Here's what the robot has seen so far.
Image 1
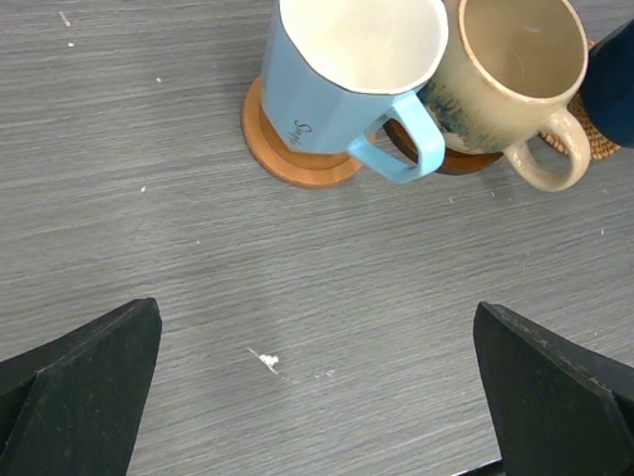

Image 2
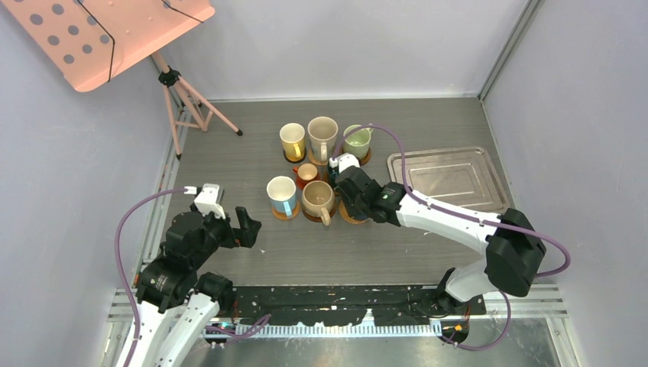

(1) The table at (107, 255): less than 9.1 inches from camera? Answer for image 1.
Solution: no
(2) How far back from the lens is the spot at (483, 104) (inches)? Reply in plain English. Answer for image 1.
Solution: The spot at (483, 104) has a depth from the camera of 11.8 inches.
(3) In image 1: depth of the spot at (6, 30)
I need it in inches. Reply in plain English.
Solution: The camera is separated from the spot at (6, 30) by 12.9 inches.
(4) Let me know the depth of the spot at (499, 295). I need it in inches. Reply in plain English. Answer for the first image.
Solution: Looking through the camera, the spot at (499, 295) is about 14.7 inches away.
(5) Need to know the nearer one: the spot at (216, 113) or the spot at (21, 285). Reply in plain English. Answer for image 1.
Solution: Of the two, the spot at (216, 113) and the spot at (21, 285), the one nearest the camera is the spot at (21, 285).
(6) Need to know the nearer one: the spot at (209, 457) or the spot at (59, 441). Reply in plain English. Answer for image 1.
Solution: Of the spot at (209, 457) and the spot at (59, 441), nearest the camera position is the spot at (59, 441).
